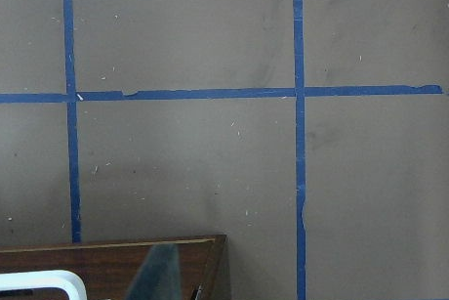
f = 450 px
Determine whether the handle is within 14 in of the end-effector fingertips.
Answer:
Yes.
